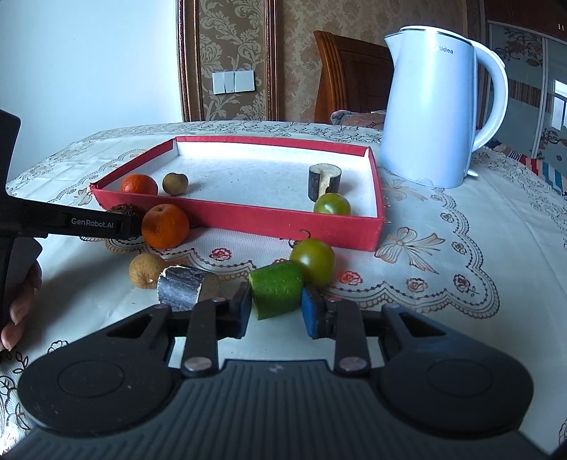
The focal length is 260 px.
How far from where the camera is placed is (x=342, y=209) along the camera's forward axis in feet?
0.721

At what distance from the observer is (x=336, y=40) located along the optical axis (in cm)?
103.2

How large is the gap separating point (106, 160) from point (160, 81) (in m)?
0.573

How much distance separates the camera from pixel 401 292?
0.172 meters

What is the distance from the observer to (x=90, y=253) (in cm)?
21.3

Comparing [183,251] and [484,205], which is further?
[484,205]

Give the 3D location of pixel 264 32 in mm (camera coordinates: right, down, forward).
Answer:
(-41, -789, 885)

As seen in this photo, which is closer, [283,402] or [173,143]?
[283,402]

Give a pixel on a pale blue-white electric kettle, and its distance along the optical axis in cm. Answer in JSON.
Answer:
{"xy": [432, 117], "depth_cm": 29.2}

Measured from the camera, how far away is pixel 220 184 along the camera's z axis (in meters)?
0.323

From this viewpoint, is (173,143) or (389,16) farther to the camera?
(389,16)

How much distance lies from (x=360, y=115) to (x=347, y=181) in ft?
2.970

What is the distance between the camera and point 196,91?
884 mm

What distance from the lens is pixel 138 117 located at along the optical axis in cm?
88.6

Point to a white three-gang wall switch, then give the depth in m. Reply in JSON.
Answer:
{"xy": [233, 81], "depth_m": 0.934}

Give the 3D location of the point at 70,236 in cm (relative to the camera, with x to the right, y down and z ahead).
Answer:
(-23.3, 1.5, 23.5)

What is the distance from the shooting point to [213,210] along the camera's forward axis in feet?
0.741

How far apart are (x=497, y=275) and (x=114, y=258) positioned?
1.153 ft

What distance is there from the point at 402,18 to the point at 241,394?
197.0 cm
